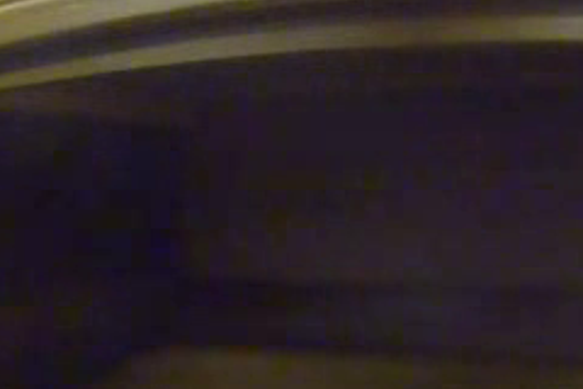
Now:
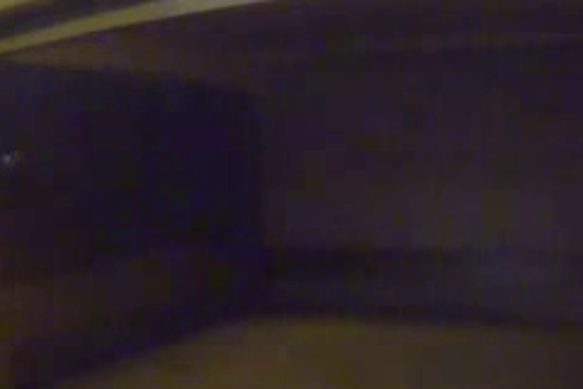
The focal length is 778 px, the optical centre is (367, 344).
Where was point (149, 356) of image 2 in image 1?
[71, 385]
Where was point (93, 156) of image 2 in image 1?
[19, 196]
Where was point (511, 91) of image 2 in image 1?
[416, 132]
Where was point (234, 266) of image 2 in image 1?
[151, 298]
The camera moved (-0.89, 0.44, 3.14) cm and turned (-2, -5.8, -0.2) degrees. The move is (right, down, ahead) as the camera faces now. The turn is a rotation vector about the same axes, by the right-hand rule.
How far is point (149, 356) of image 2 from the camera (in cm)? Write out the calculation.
Match in image 1: (71, 385)
Lens distortion: too large to triangulate
Depth ≈ 48.7 cm
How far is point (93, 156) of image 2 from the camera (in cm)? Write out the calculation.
Match in image 1: (19, 196)
Lens distortion: too large to triangulate
Depth ≈ 43.9 cm
